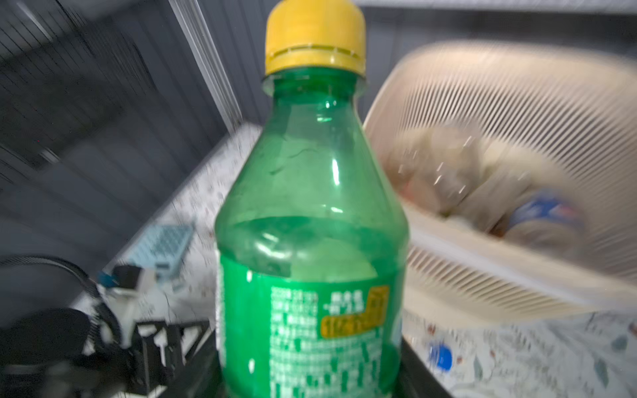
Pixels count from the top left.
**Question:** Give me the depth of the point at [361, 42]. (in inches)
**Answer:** ~2.9 inches

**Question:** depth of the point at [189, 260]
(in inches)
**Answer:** ~19.4 inches

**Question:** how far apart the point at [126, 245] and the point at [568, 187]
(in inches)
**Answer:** ~33.9 inches

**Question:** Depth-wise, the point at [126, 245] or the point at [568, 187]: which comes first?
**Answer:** the point at [568, 187]

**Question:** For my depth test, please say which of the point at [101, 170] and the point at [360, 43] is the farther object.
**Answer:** the point at [101, 170]

